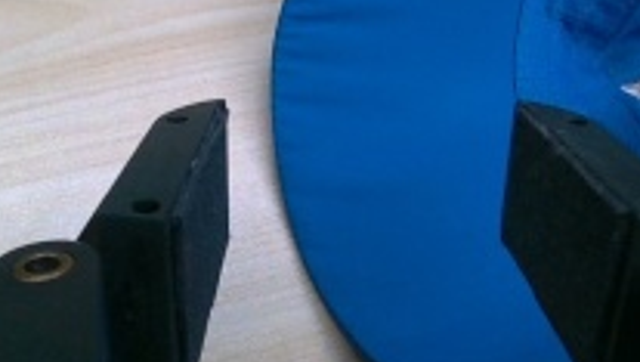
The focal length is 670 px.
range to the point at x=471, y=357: 14.4 cm
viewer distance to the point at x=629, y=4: 18.6 cm
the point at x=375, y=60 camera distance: 17.4 cm
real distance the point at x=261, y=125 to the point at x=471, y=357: 7.7 cm
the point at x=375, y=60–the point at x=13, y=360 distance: 13.0 cm
